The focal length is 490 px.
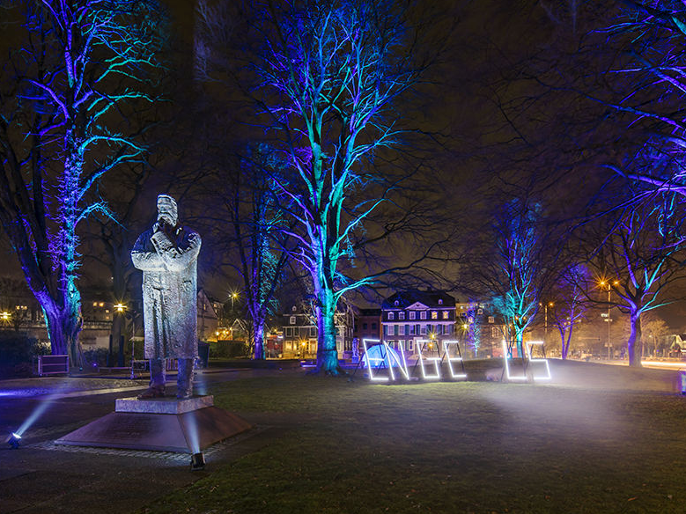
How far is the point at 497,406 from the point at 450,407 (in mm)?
1156

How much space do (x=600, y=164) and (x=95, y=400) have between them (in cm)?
1459

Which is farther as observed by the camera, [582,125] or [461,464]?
[582,125]

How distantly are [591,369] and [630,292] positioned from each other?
8.00 meters

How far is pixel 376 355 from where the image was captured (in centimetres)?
2620

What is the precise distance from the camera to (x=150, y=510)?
4535mm

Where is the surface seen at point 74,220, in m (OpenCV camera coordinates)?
(-12.00, -1.64, 21.64)

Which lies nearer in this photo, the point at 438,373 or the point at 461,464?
the point at 461,464

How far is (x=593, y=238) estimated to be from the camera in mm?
18693

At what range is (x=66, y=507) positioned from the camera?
4570mm

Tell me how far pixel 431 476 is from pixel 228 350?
48.6 meters

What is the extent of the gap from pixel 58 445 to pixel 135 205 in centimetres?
2230

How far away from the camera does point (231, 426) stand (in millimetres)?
8243

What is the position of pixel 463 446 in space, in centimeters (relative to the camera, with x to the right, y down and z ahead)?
(181, 286, 743)

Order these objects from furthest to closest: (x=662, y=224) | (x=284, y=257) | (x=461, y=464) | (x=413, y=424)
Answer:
(x=284, y=257) → (x=662, y=224) → (x=413, y=424) → (x=461, y=464)

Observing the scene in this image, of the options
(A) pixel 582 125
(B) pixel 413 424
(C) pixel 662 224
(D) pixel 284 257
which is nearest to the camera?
(B) pixel 413 424

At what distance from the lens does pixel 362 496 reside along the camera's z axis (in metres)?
5.03

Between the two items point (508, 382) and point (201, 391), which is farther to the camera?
point (508, 382)

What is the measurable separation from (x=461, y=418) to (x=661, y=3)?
11740 millimetres

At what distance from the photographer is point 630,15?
12.3 meters

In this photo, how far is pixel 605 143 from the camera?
430 inches

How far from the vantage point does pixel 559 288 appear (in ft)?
133

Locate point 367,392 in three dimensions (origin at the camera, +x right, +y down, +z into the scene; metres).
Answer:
(0.74, 4.12, 14.89)
